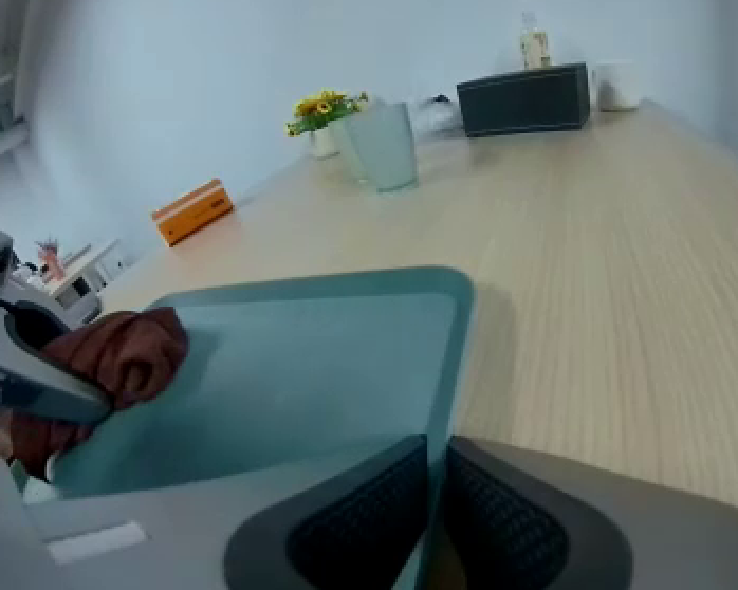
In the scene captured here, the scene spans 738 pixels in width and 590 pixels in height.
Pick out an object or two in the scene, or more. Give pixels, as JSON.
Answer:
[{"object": "cloth", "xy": [117, 352]}]

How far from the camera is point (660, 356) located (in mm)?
97

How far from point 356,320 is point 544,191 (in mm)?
208

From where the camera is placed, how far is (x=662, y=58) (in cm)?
41.1

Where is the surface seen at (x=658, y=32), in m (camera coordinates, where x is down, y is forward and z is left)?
(-0.588, 0.385, -0.597)

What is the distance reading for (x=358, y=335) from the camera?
0.178 meters

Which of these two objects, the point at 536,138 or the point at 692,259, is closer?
the point at 692,259

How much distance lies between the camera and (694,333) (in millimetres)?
95

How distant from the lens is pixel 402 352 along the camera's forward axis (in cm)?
15.8

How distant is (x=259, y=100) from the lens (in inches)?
41.34

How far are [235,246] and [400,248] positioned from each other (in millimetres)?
275

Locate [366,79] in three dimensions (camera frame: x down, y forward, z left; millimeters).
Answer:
(-620, 825, 29)

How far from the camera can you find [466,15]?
59.4 cm

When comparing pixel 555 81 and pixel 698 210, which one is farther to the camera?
pixel 555 81

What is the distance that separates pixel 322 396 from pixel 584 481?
12.2cm

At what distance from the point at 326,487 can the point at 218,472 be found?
11.0 centimetres

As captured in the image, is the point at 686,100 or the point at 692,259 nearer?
the point at 692,259

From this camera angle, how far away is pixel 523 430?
104 millimetres
